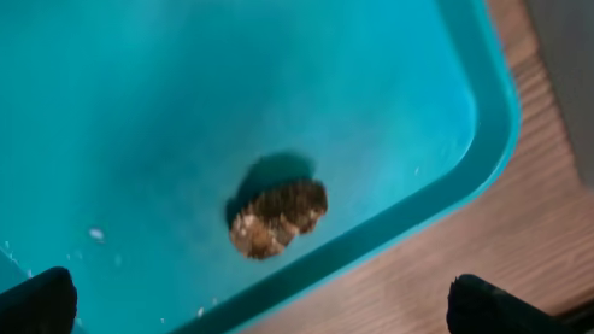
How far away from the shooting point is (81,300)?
0.23 m

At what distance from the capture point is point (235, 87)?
7.86 inches

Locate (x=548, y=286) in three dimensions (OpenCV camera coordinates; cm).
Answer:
(17.4, 8.3, 29.0)

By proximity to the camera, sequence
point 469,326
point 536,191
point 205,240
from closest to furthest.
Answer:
point 469,326, point 205,240, point 536,191

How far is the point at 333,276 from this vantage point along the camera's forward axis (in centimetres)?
23.7

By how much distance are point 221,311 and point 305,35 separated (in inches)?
6.83

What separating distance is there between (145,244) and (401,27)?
18.6 cm

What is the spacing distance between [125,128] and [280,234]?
0.320 feet

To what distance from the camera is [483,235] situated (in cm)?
26.4

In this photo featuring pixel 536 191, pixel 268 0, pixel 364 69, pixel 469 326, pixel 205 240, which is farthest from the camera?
pixel 536 191

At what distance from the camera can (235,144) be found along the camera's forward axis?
8.32 inches

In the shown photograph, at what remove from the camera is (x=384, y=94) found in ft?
0.70

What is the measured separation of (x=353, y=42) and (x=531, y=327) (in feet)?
0.52

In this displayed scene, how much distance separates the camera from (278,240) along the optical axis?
0.692ft

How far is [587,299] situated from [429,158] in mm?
175

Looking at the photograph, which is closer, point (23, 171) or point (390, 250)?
point (23, 171)

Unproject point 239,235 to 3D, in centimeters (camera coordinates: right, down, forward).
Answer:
(-3.2, 3.7, 21.4)

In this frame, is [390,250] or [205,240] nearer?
[205,240]

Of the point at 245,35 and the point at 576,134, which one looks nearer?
the point at 245,35

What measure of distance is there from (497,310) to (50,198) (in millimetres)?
216

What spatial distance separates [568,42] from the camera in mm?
206

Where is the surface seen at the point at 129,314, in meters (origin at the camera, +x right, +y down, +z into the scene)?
(-0.106, 0.093, 0.242)

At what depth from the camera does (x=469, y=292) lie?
0.09m
